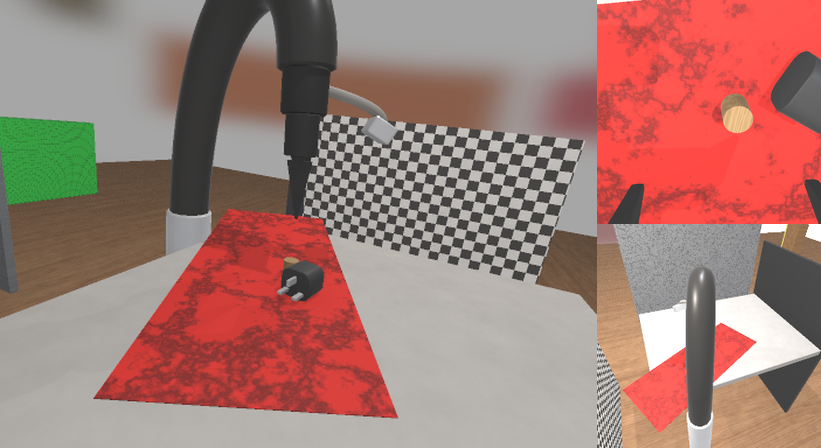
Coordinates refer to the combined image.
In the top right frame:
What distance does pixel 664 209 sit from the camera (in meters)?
0.27

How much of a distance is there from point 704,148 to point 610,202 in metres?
0.11

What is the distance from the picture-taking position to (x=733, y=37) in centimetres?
20.4

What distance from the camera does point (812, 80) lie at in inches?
7.03

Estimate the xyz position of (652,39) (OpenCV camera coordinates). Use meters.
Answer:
(-0.041, -0.052, 0.203)

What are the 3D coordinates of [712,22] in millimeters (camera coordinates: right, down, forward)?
(2, -63, 199)

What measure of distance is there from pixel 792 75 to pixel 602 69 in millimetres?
140

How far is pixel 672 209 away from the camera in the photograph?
0.27 m

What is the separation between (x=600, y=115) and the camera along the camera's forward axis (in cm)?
22.7

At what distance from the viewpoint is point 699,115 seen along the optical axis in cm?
22.9

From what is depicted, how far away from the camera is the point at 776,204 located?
0.27 m

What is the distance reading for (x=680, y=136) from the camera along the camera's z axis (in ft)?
0.78
